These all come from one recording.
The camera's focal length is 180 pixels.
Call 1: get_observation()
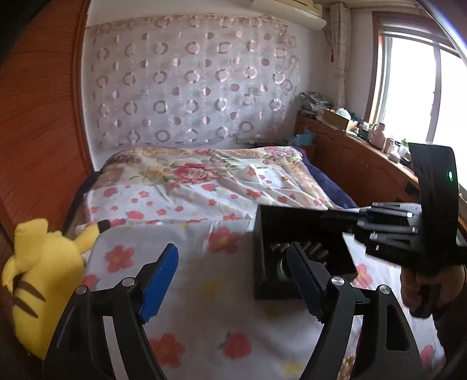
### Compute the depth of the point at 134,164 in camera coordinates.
Approximately 94.2 cm.

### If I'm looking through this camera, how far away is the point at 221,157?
Around 117.3 cm.

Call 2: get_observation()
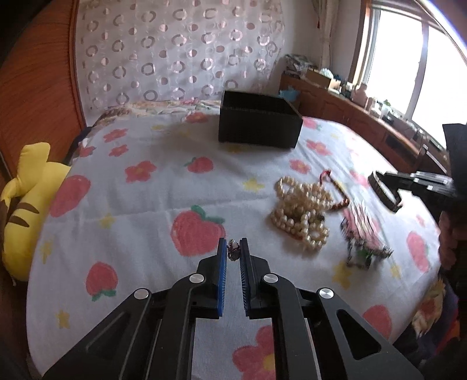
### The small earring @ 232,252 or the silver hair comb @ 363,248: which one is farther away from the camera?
The silver hair comb is more distant.

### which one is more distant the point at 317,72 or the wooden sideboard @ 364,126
The point at 317,72 is deeper.

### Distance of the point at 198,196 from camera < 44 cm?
Yes

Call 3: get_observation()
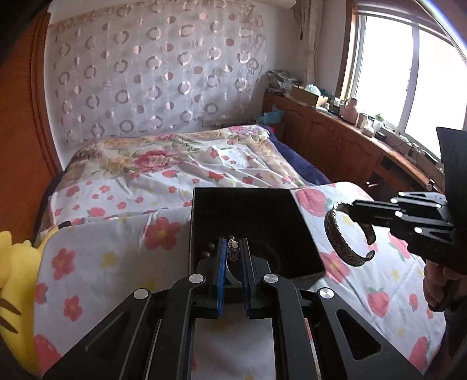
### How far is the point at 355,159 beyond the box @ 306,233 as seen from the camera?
Roughly 92.8 cm.

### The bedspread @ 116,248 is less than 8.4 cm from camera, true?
No

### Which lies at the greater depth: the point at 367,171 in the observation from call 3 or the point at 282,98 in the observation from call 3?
That's the point at 282,98 in the observation from call 3.

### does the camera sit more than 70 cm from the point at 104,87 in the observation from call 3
Yes

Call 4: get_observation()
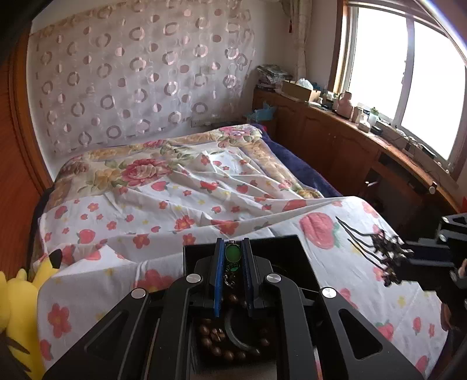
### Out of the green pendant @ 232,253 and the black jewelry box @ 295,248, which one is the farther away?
The black jewelry box lies farther out.

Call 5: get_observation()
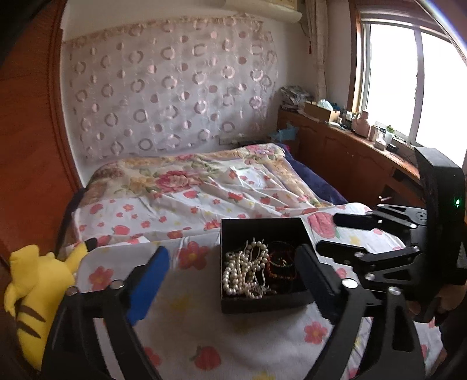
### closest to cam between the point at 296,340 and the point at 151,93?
The closer one is the point at 296,340.

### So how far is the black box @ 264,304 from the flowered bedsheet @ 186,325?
Looks like 10.3 cm.

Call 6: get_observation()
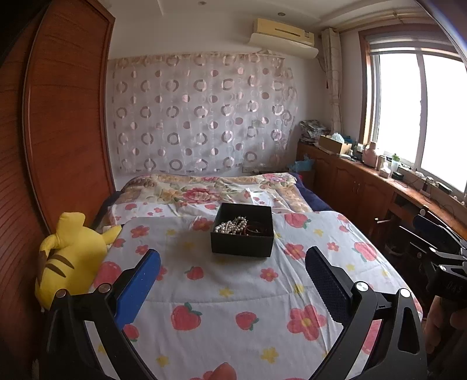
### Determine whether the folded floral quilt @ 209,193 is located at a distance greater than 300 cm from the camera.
No

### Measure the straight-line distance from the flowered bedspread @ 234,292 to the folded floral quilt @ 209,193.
Somewhere around 100.7 cm.

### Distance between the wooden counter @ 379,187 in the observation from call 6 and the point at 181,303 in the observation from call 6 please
Around 151.8 cm, point to point.

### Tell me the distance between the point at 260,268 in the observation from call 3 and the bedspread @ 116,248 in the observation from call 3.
About 20.6 cm, straight-line.

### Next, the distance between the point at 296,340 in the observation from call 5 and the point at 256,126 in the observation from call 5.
It comes to 210.1 cm.

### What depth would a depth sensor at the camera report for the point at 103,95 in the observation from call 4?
111.1 cm from the camera.

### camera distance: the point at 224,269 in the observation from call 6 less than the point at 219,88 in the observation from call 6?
Yes

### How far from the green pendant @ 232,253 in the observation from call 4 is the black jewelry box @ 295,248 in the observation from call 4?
Roughly 10.7 cm.

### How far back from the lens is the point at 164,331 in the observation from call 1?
Maybe 15.4 cm.

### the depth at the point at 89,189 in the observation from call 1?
Roughly 72.2 cm.

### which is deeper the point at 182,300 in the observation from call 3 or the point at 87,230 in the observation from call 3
The point at 87,230 in the observation from call 3 sits farther back.

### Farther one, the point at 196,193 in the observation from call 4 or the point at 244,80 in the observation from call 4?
The point at 244,80 in the observation from call 4, I'd say.

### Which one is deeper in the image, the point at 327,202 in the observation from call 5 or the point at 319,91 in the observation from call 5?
the point at 319,91 in the observation from call 5

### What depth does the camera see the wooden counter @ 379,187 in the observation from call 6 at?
Around 107.7 cm.

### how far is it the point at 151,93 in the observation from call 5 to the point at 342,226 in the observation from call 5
188.4 cm

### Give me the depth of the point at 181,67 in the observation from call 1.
Depth: 136.4 cm.

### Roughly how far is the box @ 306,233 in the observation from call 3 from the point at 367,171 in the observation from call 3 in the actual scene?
Looks like 127.6 cm.

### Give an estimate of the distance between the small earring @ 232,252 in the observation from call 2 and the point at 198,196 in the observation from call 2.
The distance is about 8.8 cm.

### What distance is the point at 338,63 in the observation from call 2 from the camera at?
Its depth is about 136.5 cm.

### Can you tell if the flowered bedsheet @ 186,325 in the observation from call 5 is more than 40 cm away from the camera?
No

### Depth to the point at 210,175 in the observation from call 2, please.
Estimated at 21.2 cm.

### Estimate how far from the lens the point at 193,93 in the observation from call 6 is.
The point at 193,93 in the observation from call 6 sits about 174.8 cm away.

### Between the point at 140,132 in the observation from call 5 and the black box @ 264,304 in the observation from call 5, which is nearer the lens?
That's the black box @ 264,304 in the observation from call 5.

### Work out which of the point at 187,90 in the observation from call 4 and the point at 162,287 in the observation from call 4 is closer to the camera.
Looks like the point at 162,287 in the observation from call 4.

